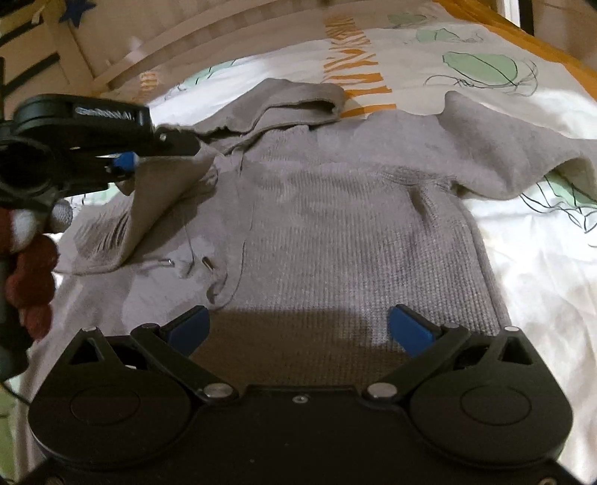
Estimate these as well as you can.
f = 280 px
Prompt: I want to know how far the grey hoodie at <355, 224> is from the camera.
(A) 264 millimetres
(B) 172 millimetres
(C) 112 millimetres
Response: B

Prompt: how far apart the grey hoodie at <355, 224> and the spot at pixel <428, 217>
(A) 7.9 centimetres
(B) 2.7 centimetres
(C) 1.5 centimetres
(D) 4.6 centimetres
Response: D

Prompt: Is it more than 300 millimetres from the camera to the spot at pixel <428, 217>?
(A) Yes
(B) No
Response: B

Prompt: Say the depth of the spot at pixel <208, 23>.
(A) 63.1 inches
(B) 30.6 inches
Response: B

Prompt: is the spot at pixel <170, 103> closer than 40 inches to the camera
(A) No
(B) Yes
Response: B

